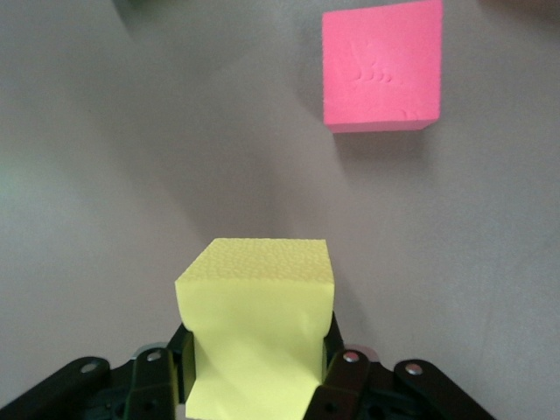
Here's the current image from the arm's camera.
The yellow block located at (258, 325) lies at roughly 133 millimetres from the camera.
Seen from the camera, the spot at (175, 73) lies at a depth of 268 millimetres.
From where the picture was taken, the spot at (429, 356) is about 254 millimetres away.
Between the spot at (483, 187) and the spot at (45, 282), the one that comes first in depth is the spot at (483, 187).
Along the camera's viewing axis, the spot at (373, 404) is 104 millimetres out.
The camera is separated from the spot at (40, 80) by 297 millimetres.
